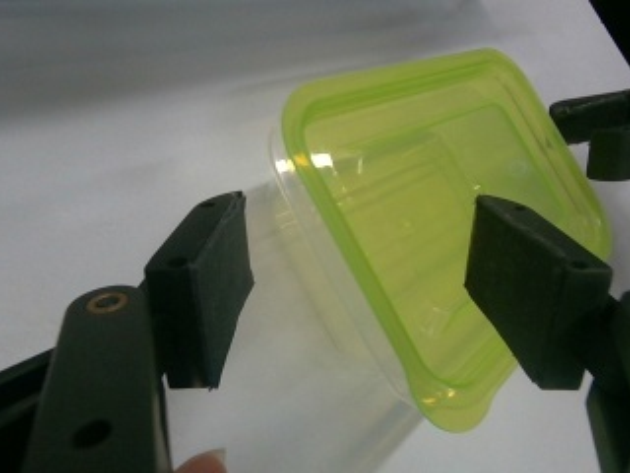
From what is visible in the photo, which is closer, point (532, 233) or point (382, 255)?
point (532, 233)

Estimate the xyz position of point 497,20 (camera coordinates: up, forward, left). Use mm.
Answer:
(165, 320, -139)

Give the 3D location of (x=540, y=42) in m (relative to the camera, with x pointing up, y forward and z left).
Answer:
(0.161, 0.345, -0.187)

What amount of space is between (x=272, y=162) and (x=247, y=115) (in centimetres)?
2.5

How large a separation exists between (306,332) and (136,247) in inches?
2.59

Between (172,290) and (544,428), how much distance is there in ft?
0.672

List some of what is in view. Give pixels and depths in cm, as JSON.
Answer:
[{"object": "box", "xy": [406, 215], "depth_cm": 19.8}]

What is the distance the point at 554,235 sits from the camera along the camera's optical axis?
8.4 cm

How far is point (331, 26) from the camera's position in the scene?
8.72 inches

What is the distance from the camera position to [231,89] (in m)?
0.178

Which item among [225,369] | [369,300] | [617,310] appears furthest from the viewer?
[225,369]

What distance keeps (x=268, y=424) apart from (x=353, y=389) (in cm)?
3.6

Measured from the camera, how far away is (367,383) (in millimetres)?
164

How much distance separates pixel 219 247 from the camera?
9.0cm

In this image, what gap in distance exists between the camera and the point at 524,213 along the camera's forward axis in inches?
3.76

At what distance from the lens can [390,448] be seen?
0.160 m

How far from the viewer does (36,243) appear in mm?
126

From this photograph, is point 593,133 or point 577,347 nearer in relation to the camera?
point 577,347
